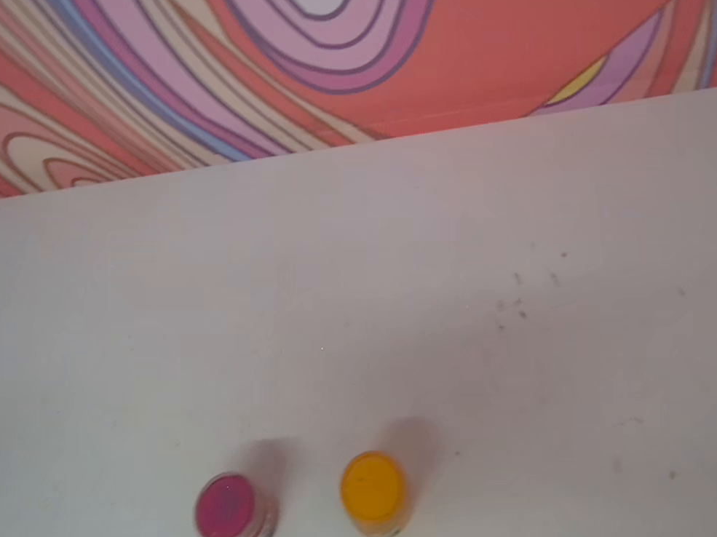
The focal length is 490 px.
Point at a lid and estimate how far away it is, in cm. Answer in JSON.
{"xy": [373, 482], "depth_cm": 23.6}
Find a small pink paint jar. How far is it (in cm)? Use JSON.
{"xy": [237, 515], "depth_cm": 23.8}
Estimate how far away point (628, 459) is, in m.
0.256
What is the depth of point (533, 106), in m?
0.425
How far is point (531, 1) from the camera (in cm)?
36.2
